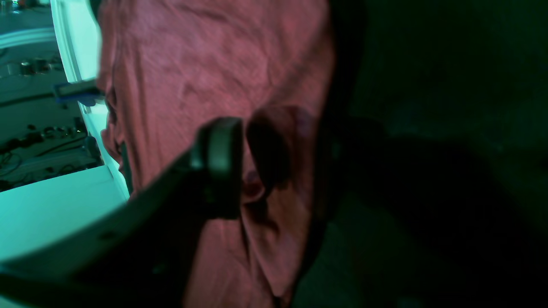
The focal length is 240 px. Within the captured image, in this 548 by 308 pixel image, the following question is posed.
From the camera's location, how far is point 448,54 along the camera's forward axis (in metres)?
0.07

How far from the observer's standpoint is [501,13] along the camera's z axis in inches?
2.11

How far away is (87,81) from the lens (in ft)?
1.27

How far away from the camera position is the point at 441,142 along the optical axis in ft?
0.26

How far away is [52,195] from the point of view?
893 millimetres

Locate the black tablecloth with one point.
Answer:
[450, 85]

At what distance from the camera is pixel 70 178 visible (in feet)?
3.15

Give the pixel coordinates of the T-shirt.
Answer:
(205, 72)

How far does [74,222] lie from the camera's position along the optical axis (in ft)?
2.69

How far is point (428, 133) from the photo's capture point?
0.08 m
